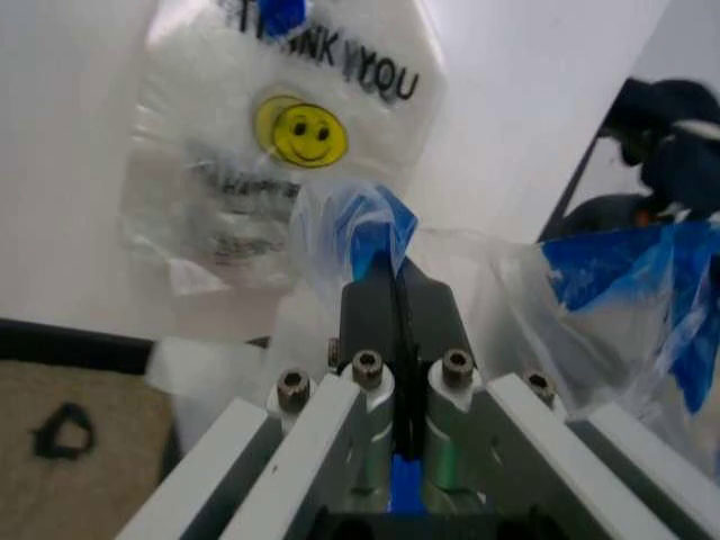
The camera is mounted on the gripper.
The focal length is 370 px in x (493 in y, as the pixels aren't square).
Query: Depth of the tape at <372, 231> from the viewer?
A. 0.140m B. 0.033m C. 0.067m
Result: A
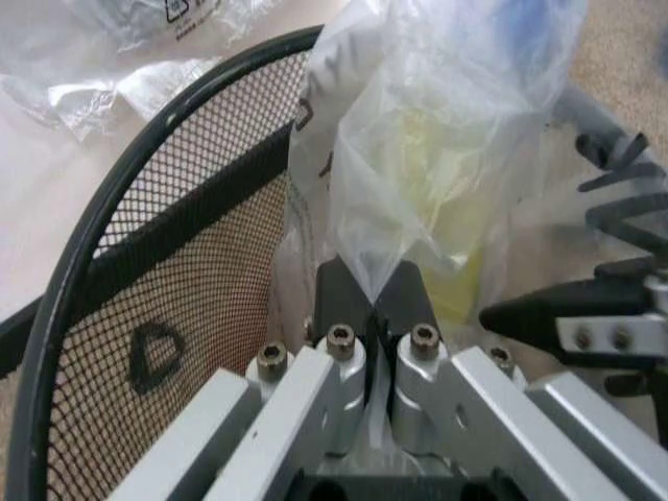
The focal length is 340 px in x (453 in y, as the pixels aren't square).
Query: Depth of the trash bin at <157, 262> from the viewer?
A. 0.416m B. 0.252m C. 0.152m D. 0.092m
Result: A
